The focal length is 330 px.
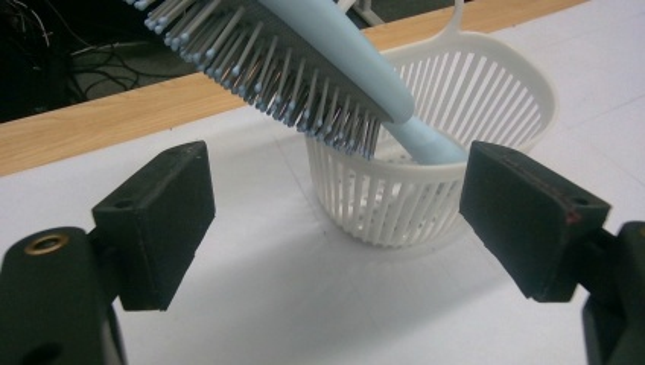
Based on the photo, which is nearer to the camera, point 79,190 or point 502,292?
point 502,292

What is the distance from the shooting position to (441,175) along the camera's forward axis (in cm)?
15.0

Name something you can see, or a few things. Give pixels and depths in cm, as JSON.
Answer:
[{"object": "basket", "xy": [489, 99], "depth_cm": 22.3}, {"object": "brush", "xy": [305, 69], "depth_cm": 10.8}]

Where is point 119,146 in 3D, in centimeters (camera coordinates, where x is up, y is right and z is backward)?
(3.1, -17.2, -27.7)

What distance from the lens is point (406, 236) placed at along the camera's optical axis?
0.686ft

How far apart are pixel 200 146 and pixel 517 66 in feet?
0.65

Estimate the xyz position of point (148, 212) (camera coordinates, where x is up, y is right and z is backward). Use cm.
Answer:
(-0.6, -3.6, -6.8)

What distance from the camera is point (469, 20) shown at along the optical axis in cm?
42.0

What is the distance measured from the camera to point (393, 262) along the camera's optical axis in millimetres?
220

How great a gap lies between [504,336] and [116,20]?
1699mm

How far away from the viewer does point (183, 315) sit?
198mm

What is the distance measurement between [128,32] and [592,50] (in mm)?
1622

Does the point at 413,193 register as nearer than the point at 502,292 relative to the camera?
Yes

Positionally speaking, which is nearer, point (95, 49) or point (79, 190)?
point (79, 190)

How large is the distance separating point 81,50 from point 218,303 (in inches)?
68.85

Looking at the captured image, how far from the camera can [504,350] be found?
18.9cm

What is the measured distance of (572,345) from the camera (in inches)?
7.50

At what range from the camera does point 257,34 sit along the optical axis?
3.75 inches
